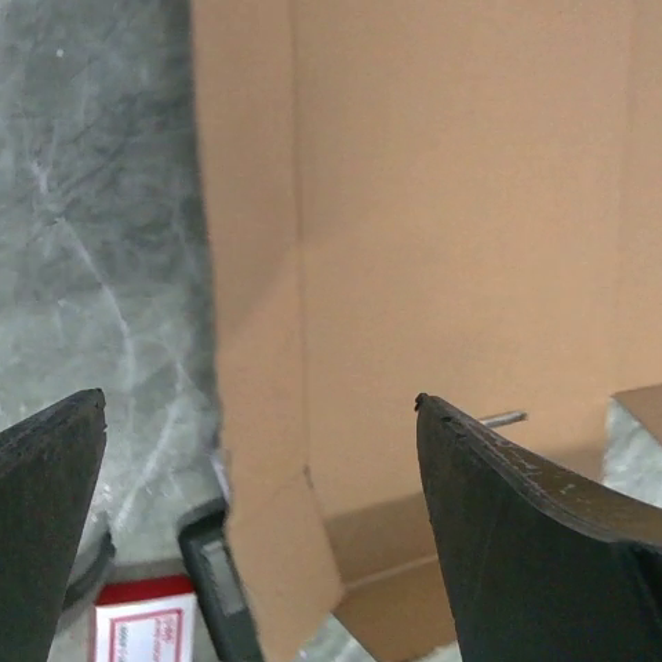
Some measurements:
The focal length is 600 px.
Counting pixel columns from the left edge, does the box at (x=538, y=192) come after the middle column?
Answer: yes
Is the red-and-white pack lost if only the right half of the frame is kept?
Answer: yes
